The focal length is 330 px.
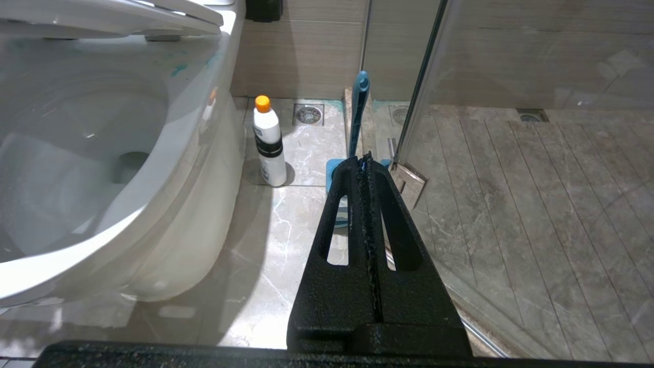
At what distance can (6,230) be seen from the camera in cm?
46.2

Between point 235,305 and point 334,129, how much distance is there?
0.574m

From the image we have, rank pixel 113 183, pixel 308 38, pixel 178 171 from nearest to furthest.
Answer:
1. pixel 178 171
2. pixel 113 183
3. pixel 308 38

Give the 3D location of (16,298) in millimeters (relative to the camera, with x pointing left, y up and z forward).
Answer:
(314, -114, 326)

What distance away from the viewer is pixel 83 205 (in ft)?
1.875

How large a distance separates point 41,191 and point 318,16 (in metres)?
0.739

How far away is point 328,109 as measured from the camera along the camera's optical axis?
106.9cm

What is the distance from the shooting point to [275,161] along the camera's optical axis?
819 millimetres

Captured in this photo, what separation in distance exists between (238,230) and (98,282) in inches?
17.08

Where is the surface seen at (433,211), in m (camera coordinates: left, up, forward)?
(-0.177, -0.044, 0.553)

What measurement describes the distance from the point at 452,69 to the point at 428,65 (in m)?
0.031

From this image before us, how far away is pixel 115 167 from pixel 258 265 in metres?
0.362

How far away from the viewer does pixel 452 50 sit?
362 mm

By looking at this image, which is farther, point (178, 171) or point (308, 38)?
point (308, 38)

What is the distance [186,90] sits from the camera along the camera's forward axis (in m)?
0.516

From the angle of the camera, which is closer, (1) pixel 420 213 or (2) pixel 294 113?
(1) pixel 420 213

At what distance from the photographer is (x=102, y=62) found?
1.828 feet

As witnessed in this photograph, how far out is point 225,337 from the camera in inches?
26.34

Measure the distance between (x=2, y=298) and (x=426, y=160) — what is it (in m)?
0.523

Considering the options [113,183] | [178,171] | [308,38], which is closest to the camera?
[178,171]

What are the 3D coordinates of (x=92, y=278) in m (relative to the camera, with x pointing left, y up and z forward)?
(0.275, -0.109, 0.378)

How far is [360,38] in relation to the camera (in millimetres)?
930

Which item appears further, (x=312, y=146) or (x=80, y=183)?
(x=312, y=146)
